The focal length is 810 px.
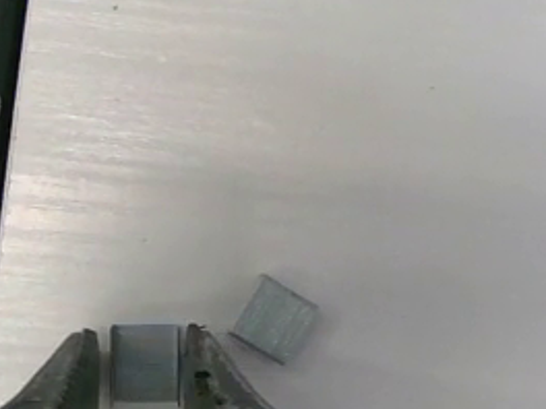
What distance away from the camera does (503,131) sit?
0.161 metres

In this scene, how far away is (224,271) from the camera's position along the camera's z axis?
15.2cm

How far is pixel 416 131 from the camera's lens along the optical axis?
0.159 meters

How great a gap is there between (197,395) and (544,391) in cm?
7.9

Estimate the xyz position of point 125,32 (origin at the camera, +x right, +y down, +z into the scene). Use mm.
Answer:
(-28, -32, 151)

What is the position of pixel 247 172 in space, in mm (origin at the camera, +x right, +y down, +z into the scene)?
(-5, -6, 153)

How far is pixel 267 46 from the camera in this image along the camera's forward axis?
15.5 cm

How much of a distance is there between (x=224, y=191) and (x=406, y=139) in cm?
3.6

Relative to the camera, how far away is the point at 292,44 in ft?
0.512

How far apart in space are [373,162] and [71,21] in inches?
2.46

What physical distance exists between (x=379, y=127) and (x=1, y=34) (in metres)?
0.073

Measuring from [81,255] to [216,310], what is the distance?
0.089ft

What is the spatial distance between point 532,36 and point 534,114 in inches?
0.59

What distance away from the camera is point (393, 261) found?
0.157 meters

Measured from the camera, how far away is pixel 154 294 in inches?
5.88

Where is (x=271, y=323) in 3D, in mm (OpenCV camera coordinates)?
(0, 22, 151)

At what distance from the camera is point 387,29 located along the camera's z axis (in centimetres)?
15.9

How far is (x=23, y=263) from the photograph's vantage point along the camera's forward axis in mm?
146
